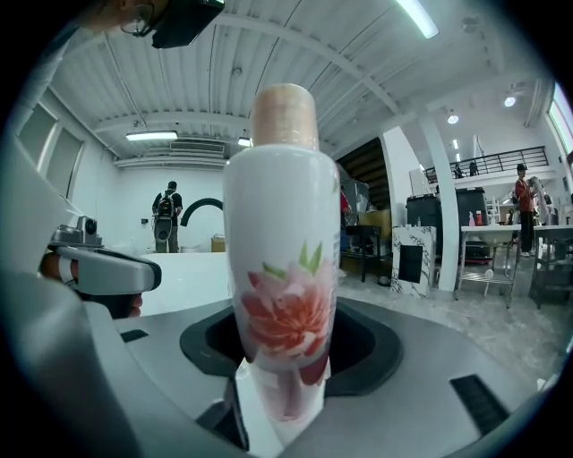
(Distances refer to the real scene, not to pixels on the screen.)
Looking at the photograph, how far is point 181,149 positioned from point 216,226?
2.072 m

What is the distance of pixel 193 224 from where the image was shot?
3067mm

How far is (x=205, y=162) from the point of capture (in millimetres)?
2835

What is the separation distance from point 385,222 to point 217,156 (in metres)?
3.882

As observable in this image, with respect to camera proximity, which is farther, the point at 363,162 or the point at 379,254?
the point at 363,162

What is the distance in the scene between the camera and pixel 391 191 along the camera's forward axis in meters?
1.983

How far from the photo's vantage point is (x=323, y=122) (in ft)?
7.238

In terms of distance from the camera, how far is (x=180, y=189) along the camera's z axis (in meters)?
2.932

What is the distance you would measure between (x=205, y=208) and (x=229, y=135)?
190.3cm

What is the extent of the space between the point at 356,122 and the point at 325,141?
88.4 cm

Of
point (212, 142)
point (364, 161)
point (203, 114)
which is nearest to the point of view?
point (203, 114)

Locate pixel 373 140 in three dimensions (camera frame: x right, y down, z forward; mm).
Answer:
(1879, -1971, 2364)

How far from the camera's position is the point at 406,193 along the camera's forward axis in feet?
7.139

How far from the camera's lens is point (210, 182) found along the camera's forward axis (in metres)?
3.250

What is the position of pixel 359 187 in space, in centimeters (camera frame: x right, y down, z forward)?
(164.5, -99.3, 284.4)

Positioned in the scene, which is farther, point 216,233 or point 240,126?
point 216,233

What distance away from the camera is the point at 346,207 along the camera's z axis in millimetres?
1989

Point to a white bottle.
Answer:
(281, 267)
